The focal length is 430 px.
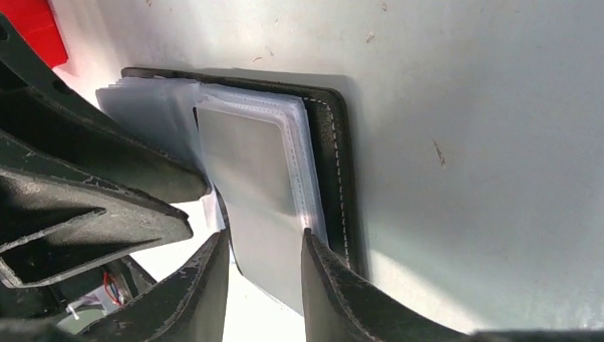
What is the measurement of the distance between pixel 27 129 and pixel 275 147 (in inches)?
4.83

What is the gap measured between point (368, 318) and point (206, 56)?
12.9 centimetres

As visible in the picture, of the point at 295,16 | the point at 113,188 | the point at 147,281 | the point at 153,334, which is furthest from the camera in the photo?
the point at 147,281

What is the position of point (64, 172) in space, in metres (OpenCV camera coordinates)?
(-0.094, 0.000, 0.164)

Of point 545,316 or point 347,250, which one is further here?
point 347,250

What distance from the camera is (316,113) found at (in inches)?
5.21

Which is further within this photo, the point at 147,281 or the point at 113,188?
the point at 147,281

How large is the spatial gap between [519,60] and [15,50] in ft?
0.632

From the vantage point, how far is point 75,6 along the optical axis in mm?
254

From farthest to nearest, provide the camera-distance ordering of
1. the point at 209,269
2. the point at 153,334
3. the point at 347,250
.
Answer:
1. the point at 347,250
2. the point at 209,269
3. the point at 153,334

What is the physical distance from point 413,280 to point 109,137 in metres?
0.139

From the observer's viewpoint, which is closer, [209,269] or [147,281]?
[209,269]

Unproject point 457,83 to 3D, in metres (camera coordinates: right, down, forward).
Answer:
(0.034, -0.019, 0.100)

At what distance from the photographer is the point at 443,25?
9.6 centimetres

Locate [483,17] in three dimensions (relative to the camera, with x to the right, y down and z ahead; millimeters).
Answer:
(36, -30, 90)

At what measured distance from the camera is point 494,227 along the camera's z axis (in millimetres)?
108

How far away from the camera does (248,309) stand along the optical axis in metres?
0.253

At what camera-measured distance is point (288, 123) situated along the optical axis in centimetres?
13.7

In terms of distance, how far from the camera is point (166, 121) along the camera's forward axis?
185mm

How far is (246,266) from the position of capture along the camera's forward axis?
7.83 inches

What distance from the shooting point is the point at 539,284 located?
10.5 cm

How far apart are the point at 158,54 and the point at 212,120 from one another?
0.192 feet
